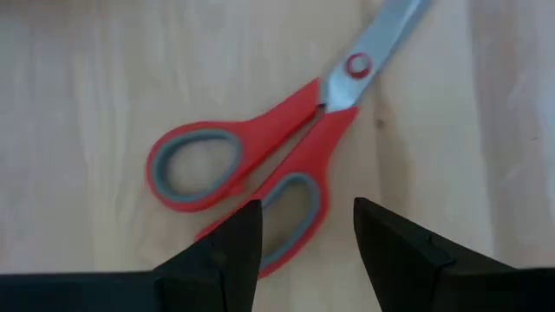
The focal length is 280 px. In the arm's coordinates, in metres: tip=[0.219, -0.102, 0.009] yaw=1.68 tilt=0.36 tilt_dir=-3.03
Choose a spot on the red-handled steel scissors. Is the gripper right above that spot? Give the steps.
Red-handled steel scissors: at (286, 165)
Where the gripper would land: (302, 201)
Error right in the picture ≈ -0.007 m
Error up in the picture ≈ 0.017 m
Picture right, in the arm's axes = (cos(yaw), sin(yaw)) = (cos(1.68), sin(1.68)) = (-0.109, 0.994)
Picture up, in the arm's axes = (-sin(yaw), cos(yaw)) = (-0.994, -0.109)
Move = error right · picture right + error up · picture up = -0.007 · (-0.109, 0.994) + 0.017 · (-0.994, -0.109) = (-0.016, -0.009) m
New position = tip + move = (0.219, -0.102) + (-0.016, -0.009) = (0.203, -0.111) m
Length of the move = √((-0.016)² + (-0.009)²) = 0.018 m
Lined up (within 0.02 m)? 0.018 < 0.02, so yes
